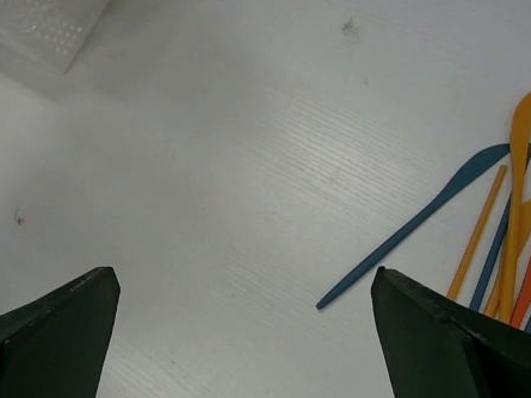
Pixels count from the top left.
### How far are the fingers' ends from the blue utensil seen at [477, 166]? A rough figure will do. Spell it out.
Two hundred sixty-six millimetres

